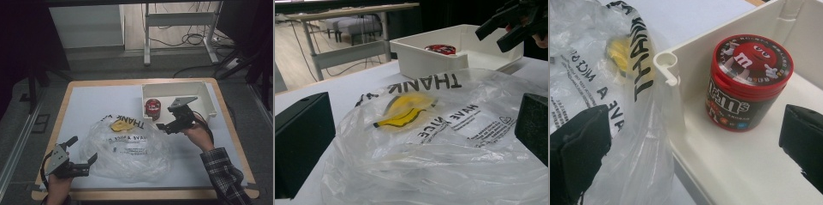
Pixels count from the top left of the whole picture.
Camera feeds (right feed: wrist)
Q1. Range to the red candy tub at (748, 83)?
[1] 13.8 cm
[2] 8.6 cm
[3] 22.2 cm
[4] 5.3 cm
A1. 1

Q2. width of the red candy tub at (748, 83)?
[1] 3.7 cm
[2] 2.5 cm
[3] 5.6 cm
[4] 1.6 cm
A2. 3

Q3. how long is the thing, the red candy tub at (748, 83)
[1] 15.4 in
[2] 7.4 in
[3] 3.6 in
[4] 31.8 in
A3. 3

